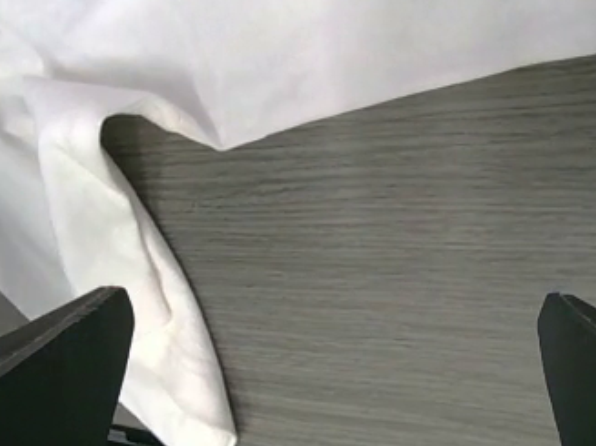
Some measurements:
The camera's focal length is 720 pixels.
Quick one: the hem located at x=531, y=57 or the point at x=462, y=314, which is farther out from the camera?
point at x=462, y=314
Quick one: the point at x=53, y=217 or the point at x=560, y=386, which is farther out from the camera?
point at x=53, y=217
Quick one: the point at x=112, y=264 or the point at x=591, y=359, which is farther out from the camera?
point at x=112, y=264
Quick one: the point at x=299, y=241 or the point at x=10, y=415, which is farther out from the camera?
point at x=299, y=241
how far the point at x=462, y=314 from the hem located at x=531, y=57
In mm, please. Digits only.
93
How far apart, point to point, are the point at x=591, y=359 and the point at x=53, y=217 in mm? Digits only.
226
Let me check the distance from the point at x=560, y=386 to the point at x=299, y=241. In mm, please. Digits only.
152
